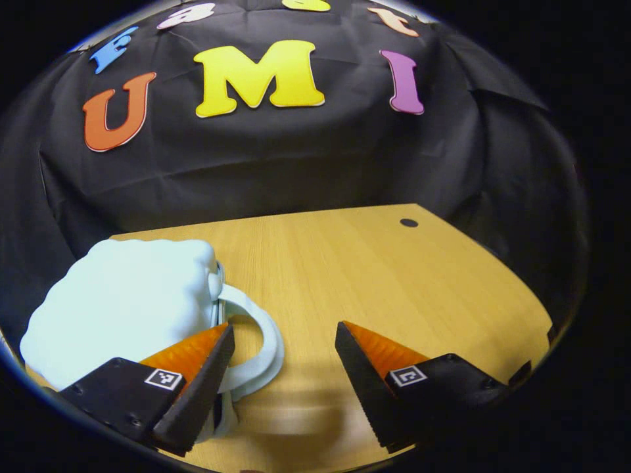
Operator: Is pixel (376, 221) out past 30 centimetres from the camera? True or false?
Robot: true
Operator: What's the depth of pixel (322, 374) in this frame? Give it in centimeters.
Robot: Depth: 19.4 centimetres.
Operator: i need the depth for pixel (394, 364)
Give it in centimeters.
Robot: That's 8.8 centimetres.
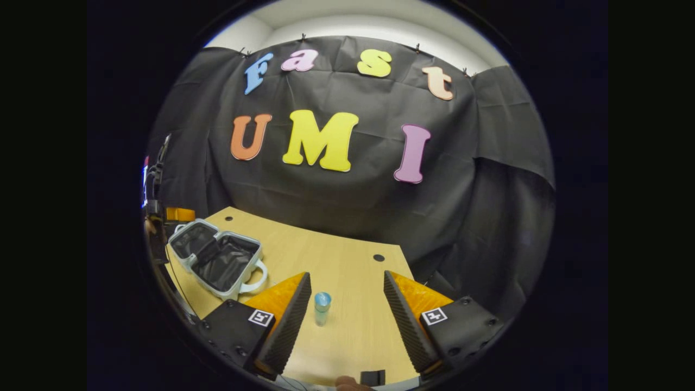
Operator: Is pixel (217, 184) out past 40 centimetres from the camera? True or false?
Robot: true
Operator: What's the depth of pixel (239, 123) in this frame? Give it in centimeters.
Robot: Depth: 76.0 centimetres.
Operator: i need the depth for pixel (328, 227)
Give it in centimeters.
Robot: That's 85.7 centimetres.
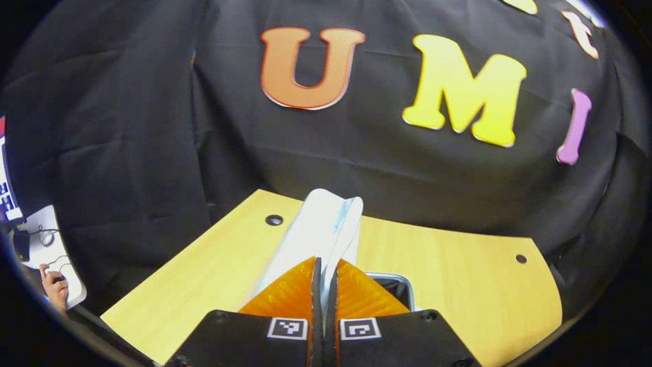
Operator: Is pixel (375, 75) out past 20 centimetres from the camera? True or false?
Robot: true
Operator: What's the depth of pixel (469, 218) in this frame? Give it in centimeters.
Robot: Depth: 61.6 centimetres.
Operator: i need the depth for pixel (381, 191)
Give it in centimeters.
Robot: That's 65.5 centimetres.
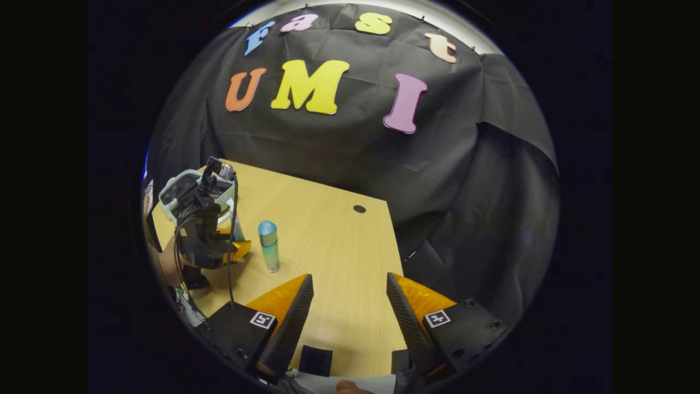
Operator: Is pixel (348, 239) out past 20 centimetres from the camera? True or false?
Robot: true
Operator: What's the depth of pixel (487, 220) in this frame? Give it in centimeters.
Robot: Depth: 56.6 centimetres.
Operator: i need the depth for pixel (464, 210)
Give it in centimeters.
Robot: That's 70.6 centimetres.
